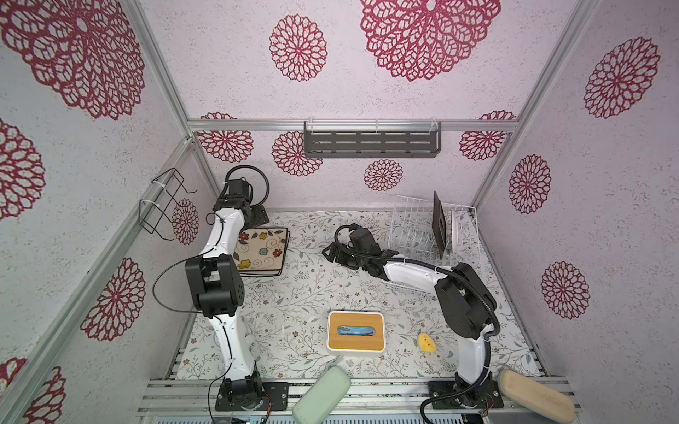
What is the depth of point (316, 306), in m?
0.933
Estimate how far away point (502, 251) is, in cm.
110.9
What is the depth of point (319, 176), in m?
1.143
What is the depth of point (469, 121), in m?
0.944
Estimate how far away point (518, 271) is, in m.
0.994
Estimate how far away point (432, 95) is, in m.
0.884
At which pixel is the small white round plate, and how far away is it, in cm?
(454, 228), 98.5 cm
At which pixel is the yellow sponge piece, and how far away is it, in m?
(425, 342), 0.833 m
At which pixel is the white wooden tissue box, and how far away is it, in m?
(347, 331), 0.858 m
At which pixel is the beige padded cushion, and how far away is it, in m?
(520, 389), 0.748 m
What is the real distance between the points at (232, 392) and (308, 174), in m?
0.822
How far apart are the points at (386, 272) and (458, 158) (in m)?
0.675
